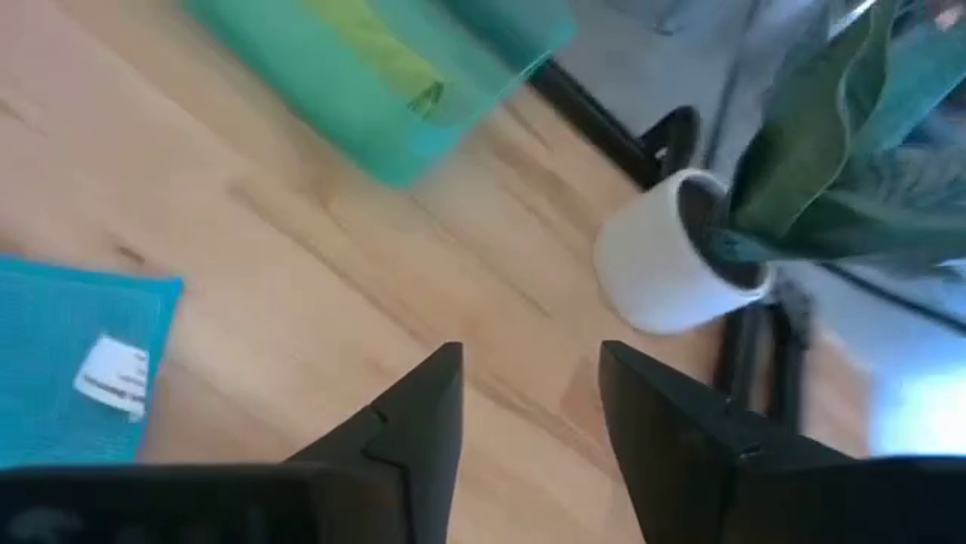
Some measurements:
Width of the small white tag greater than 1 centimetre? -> yes
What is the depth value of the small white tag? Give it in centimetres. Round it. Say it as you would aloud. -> nineteen centimetres
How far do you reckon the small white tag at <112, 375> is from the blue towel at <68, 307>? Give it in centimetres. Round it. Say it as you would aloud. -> three centimetres
